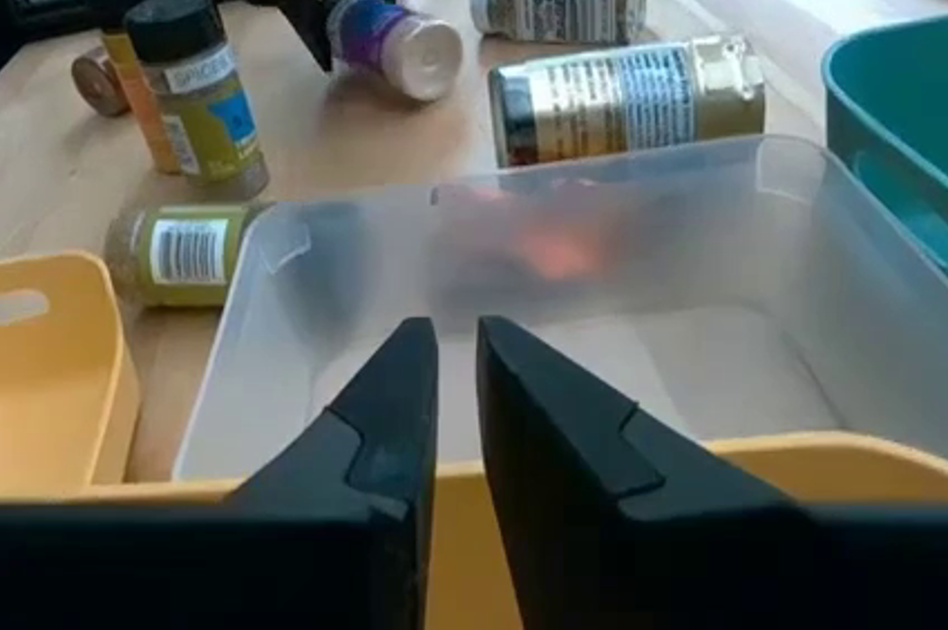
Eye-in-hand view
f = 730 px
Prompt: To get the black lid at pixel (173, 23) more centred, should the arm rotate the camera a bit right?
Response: No

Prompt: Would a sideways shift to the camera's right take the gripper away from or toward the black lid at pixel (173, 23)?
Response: Away from

